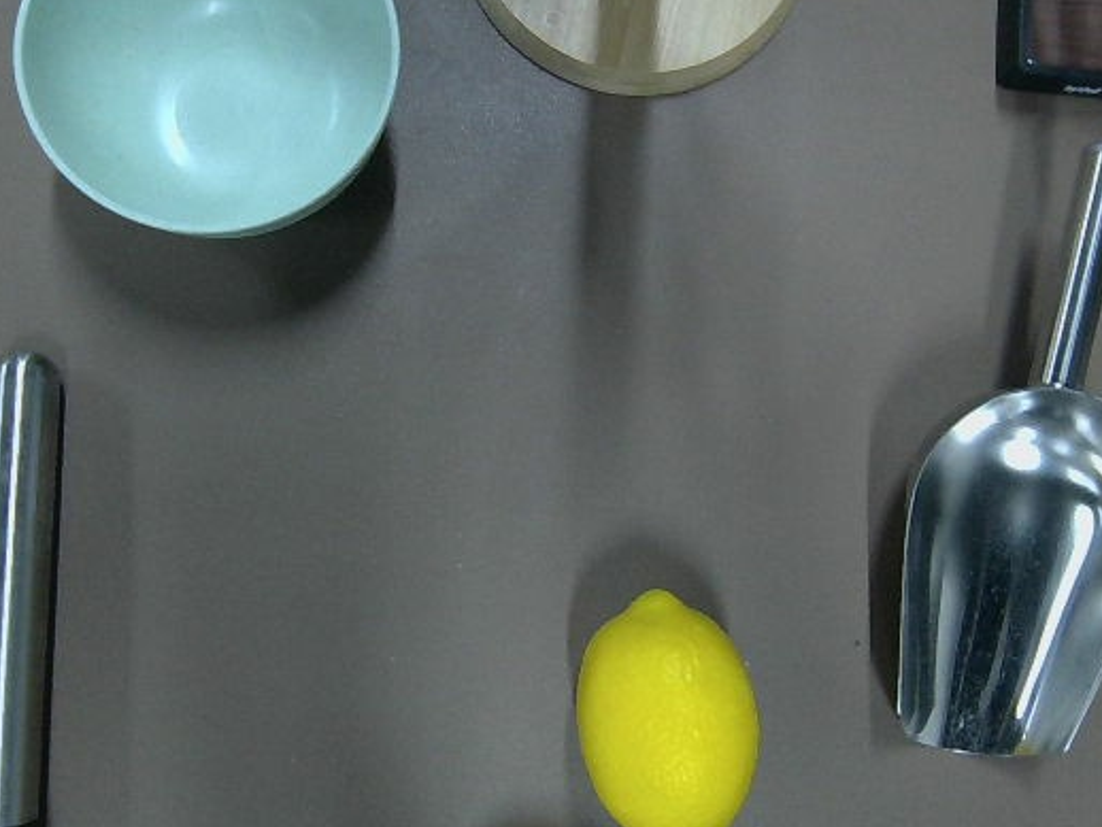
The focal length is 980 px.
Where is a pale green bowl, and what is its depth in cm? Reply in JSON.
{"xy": [205, 52], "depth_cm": 39.5}
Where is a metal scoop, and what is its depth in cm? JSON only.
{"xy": [1037, 509], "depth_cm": 37.8}
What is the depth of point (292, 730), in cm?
37.9
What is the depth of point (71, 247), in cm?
39.3
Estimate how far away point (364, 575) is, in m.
0.39
